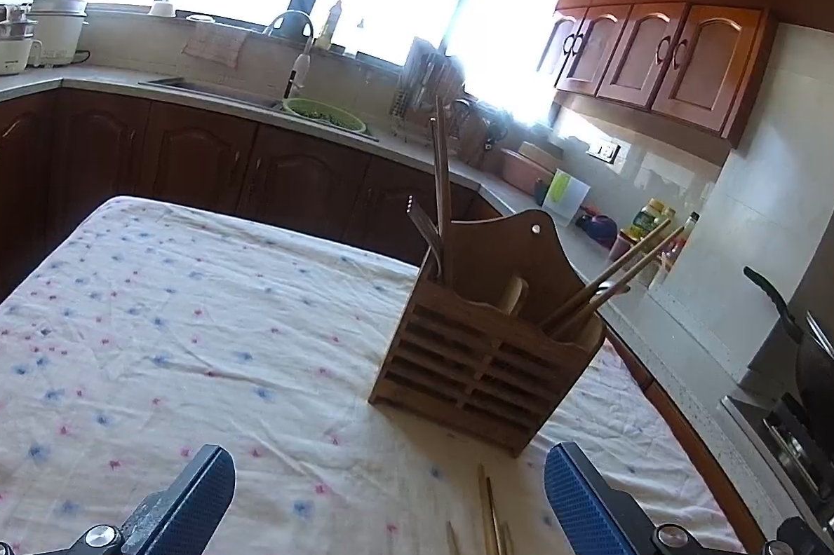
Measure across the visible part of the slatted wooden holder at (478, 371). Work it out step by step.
True span: about 19.1 cm
Edges: (461, 431), (548, 214)
Apparent span = sqrt((548 - 461)^2 + (431 - 214)^2) = 234 px
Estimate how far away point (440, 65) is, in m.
1.40
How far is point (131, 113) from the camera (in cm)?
102.0
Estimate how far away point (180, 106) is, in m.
1.04
